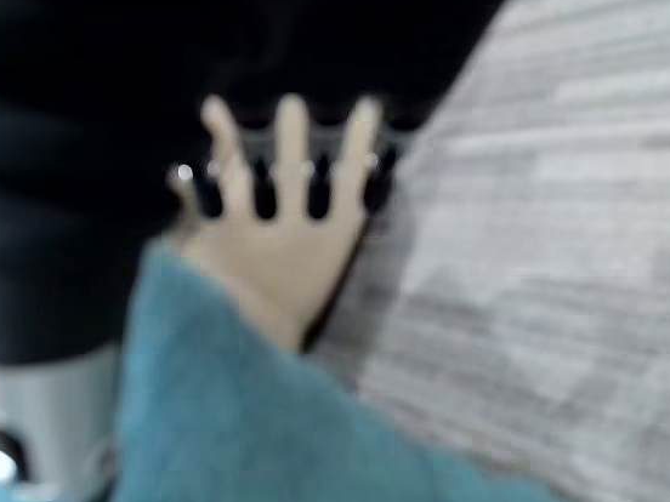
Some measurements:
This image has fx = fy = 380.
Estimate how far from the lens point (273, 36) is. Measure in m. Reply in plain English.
Point (273, 36) lies at roughly 0.066 meters from the camera.
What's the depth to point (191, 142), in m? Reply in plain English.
Measured from the camera, point (191, 142) is 0.076 meters away.
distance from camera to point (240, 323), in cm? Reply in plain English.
The range from the camera to point (240, 323) is 17.0 centimeters.
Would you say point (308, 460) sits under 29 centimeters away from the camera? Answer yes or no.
Yes
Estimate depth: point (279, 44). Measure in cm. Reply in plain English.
The distance between the lens and point (279, 44) is 6.8 centimeters.
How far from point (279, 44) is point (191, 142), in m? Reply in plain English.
As the crow flies, point (191, 142) to point (279, 44) is 0.025 meters.
